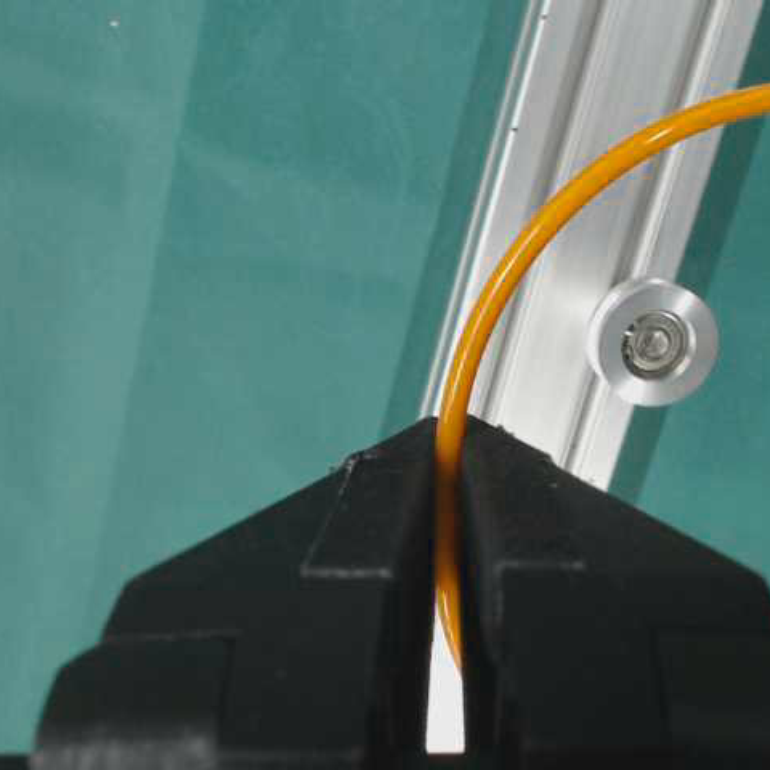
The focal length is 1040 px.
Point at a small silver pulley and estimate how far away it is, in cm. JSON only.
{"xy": [652, 345], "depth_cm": 26.8}
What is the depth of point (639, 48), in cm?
28.3
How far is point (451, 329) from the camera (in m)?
0.308
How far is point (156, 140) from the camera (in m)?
0.302
